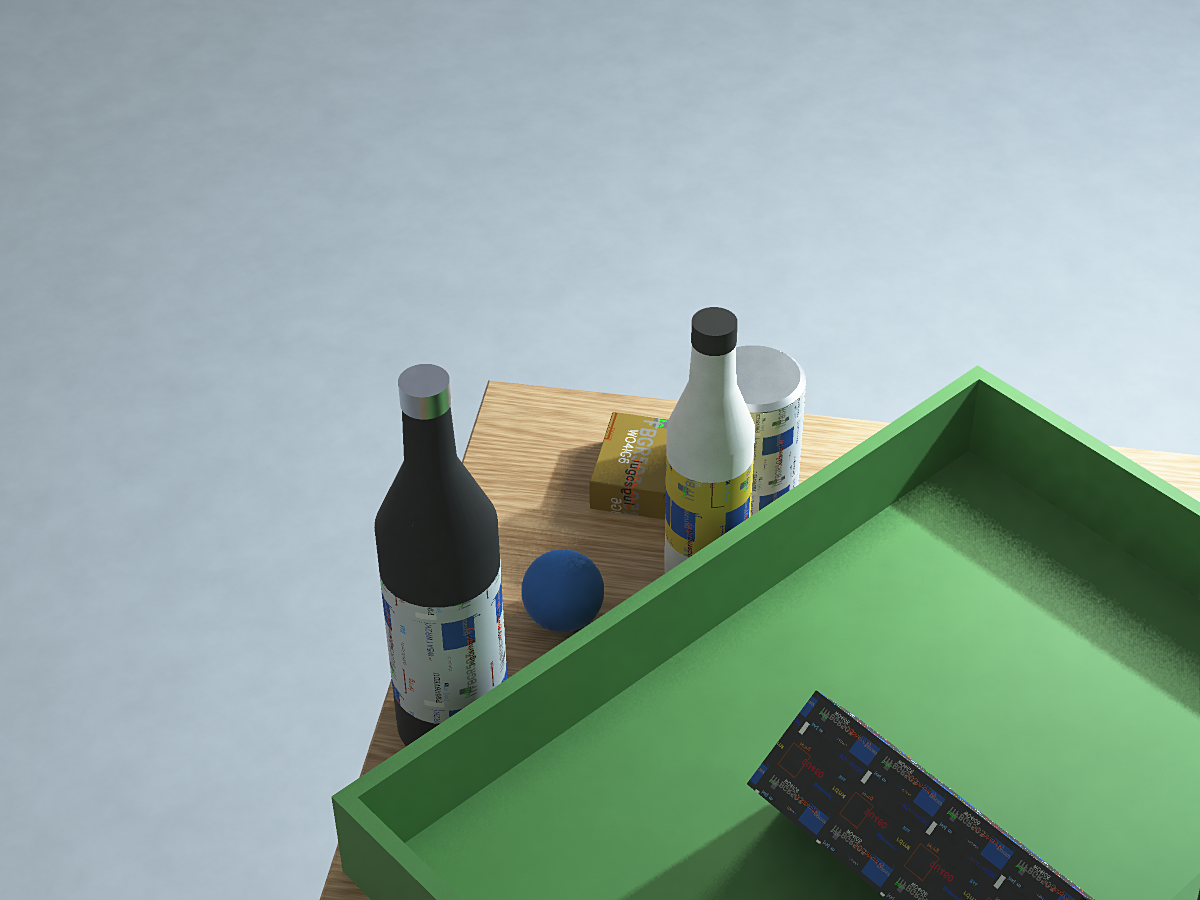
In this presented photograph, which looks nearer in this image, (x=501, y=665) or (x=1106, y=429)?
(x=501, y=665)

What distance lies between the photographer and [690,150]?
3.010m

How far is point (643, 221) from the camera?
288.4 centimetres

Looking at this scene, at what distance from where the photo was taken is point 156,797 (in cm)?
215.6

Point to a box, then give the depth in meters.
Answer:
(631, 467), 1.559 meters

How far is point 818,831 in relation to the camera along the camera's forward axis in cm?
126.9

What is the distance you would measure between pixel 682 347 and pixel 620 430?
1104 millimetres

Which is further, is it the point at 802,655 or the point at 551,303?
the point at 551,303

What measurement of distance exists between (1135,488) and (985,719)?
209mm

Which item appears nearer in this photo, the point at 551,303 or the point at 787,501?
the point at 787,501

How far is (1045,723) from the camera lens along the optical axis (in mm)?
1405

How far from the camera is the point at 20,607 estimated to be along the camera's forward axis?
92.76 inches

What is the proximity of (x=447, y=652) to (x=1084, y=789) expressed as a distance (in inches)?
16.68

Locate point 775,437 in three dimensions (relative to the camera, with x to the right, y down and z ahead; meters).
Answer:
(0.126, -0.009, 1.506)

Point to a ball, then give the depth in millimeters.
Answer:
(562,590), 1436 millimeters

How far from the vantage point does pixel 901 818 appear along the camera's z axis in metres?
1.249

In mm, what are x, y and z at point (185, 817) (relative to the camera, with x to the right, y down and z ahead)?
(-422, 374, 2137)

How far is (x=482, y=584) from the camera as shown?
1.293 meters

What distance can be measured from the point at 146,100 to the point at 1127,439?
1.521 metres
